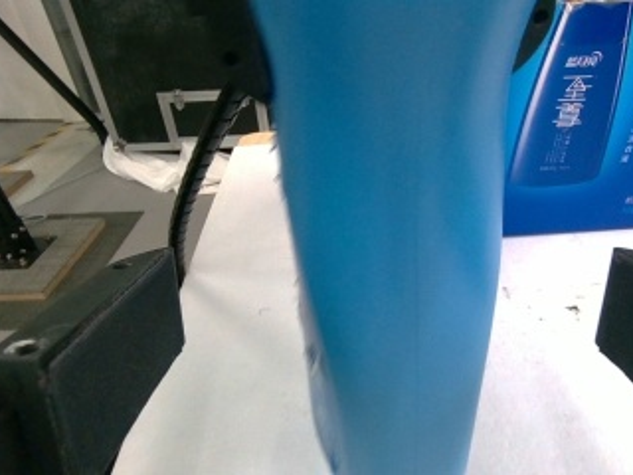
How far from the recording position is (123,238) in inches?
63.10

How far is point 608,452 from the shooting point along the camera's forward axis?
0.606 ft

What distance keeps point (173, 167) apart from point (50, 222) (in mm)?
522

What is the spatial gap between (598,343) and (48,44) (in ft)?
9.591

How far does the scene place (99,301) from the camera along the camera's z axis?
0.232 feet

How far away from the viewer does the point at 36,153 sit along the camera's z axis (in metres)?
2.337

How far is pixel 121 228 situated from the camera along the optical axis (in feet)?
5.459

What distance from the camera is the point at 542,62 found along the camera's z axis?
0.811 ft

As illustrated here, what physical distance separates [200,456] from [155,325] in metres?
0.151

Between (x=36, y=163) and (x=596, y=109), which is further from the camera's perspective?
(x=36, y=163)

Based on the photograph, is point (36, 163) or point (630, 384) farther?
point (36, 163)

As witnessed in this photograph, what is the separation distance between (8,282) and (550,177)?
5.125ft

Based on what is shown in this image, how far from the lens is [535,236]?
1.055 ft

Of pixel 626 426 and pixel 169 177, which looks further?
pixel 169 177

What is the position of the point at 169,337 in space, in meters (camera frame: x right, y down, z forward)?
(-0.030, 0.020, 0.090)

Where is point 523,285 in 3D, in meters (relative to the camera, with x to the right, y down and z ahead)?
(0.139, 0.032, 0.278)

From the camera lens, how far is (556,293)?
0.269m
